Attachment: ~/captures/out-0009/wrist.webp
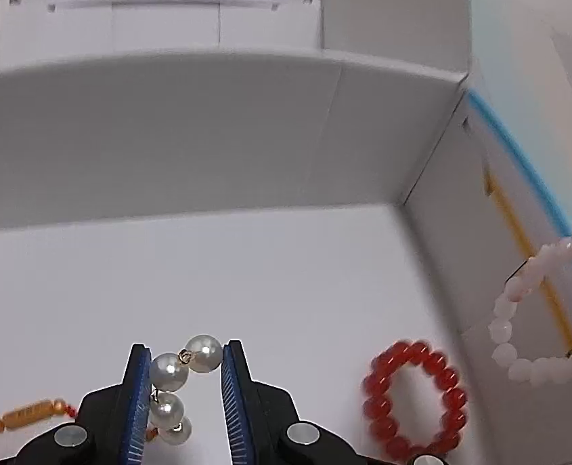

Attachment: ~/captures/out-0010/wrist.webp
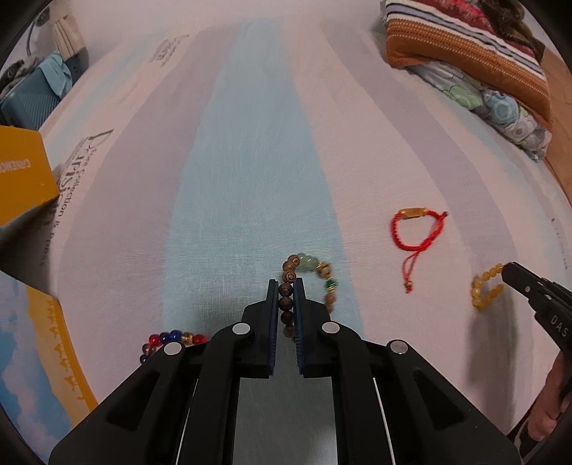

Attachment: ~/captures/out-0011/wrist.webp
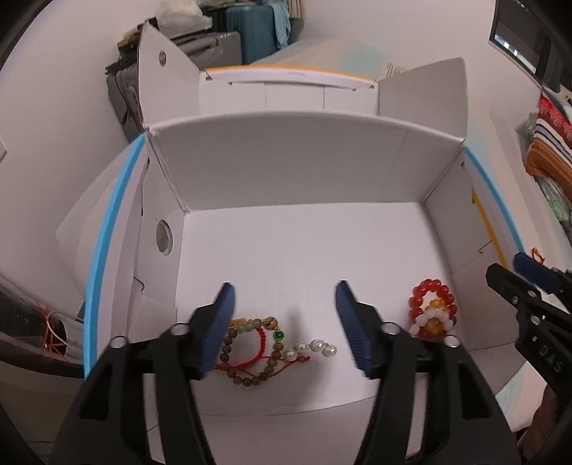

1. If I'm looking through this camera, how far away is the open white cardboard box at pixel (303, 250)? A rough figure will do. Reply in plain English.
Relative to the camera, the open white cardboard box at pixel (303, 250) sits at a depth of 23 centimetres.
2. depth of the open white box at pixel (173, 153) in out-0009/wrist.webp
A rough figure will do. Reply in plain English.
The open white box at pixel (173, 153) in out-0009/wrist.webp is at a depth of 23 centimetres.
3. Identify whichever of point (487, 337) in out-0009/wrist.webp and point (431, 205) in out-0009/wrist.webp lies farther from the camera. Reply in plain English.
Of point (487, 337) in out-0009/wrist.webp and point (431, 205) in out-0009/wrist.webp, the camera is farther from point (431, 205) in out-0009/wrist.webp.
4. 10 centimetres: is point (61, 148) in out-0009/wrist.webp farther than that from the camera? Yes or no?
yes
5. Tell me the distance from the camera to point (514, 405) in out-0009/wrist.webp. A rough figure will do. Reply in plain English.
Relative to the camera, point (514, 405) in out-0009/wrist.webp sits at a depth of 21 centimetres.
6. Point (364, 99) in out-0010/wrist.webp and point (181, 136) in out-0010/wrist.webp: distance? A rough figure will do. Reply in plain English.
In the real scene, point (364, 99) in out-0010/wrist.webp and point (181, 136) in out-0010/wrist.webp are separated by 31 centimetres, point to point.
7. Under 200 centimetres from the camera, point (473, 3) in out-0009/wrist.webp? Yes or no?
yes
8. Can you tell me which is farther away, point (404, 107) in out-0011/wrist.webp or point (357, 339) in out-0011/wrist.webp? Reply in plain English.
Depth comparison of point (404, 107) in out-0011/wrist.webp and point (357, 339) in out-0011/wrist.webp: the farther is point (404, 107) in out-0011/wrist.webp.
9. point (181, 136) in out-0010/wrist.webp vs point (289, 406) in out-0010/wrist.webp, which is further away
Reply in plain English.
Between point (181, 136) in out-0010/wrist.webp and point (289, 406) in out-0010/wrist.webp, the greater distance from the camera belongs to point (181, 136) in out-0010/wrist.webp.
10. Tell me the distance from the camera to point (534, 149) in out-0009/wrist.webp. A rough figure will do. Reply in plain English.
From the lens, point (534, 149) in out-0009/wrist.webp is about 49 centimetres away.
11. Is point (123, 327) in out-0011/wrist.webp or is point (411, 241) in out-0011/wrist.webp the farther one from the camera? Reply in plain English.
Of the pair point (123, 327) in out-0011/wrist.webp and point (411, 241) in out-0011/wrist.webp, the one farther out is point (411, 241) in out-0011/wrist.webp.
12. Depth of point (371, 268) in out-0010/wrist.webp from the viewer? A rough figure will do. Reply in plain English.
The scene depth at point (371, 268) in out-0010/wrist.webp is 17 centimetres.
